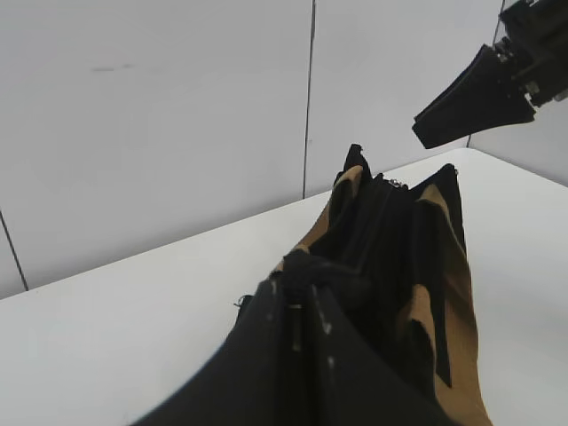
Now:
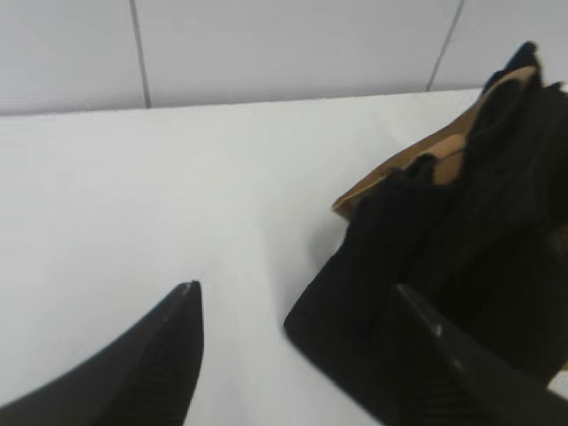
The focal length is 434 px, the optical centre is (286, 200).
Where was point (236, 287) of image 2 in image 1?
out of view
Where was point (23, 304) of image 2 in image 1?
out of view
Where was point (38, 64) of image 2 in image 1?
out of view
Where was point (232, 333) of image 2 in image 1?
out of view
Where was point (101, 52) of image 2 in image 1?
out of view
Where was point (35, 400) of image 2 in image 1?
on the gripper
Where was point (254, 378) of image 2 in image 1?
out of view
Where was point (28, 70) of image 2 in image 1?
out of view
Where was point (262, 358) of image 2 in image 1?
out of view
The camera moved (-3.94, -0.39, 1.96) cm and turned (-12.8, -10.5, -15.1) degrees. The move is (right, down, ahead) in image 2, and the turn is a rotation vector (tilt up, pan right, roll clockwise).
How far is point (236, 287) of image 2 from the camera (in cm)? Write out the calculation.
In image 1: out of view, so can't triangulate
Depth ≈ 36.8 cm
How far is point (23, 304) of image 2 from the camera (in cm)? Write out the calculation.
In image 1: out of view, so can't triangulate
Depth ≈ 32.3 cm
